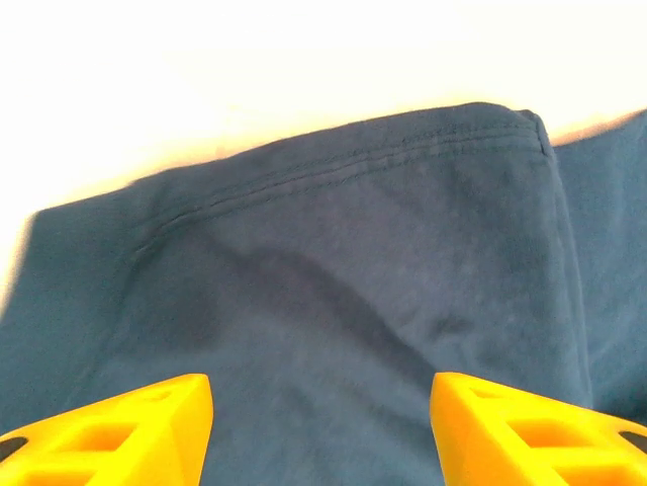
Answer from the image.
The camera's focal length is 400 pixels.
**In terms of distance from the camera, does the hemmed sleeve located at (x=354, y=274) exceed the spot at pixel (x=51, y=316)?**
Yes.

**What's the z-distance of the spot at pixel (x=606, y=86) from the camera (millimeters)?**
149 millimeters.

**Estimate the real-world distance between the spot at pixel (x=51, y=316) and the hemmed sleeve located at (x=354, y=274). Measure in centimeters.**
8.7 centimeters.

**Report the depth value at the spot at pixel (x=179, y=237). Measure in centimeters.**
11.1 centimeters.

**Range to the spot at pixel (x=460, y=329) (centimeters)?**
14.5 centimeters.

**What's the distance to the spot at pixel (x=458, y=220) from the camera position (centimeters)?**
13.8 centimeters.

